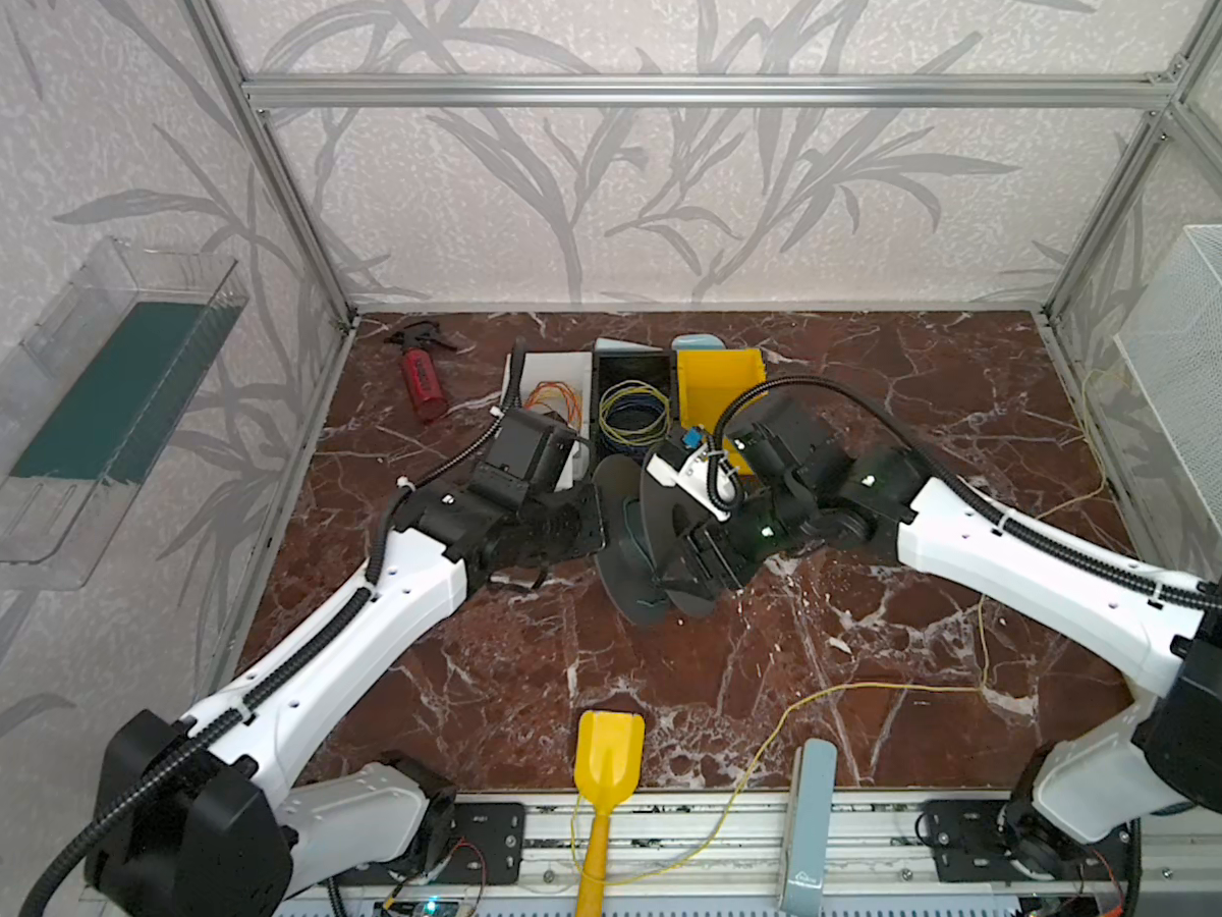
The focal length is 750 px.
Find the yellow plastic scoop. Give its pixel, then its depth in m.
(610, 746), 0.802 m
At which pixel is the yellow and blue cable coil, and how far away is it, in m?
(635, 416), 1.086 m
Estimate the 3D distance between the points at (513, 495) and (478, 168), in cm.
62.8
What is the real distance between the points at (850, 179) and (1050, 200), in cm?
31.0
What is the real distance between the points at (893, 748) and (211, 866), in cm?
66.4
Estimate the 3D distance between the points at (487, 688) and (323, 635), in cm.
43.6
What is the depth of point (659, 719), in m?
0.833
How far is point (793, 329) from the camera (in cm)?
121.2
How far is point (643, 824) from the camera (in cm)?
77.2
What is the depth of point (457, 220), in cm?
114.8
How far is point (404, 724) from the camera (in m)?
0.832
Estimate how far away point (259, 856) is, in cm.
41.2
